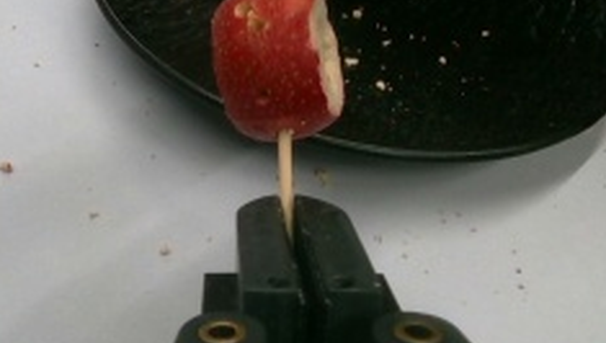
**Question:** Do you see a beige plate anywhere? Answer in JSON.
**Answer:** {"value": false}

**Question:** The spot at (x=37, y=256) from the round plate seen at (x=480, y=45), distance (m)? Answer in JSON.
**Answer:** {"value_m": 0.177}

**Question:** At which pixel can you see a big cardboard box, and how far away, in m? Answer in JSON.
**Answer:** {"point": null, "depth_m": null}

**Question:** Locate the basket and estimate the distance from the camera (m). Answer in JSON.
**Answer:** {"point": null, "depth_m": null}

